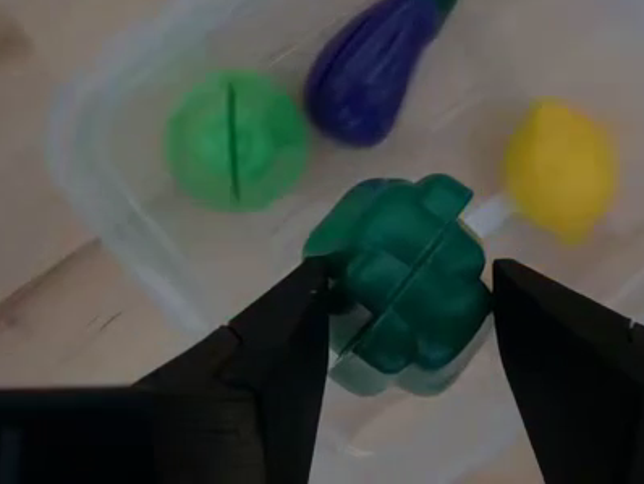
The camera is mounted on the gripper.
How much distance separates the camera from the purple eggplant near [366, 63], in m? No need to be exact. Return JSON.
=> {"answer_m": 0.18}
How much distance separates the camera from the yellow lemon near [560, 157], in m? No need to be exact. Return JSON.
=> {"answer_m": 0.19}
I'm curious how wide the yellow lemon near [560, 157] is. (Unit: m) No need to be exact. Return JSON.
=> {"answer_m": 0.05}
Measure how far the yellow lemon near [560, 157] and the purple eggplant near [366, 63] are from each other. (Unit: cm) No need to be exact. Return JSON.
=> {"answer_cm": 8}
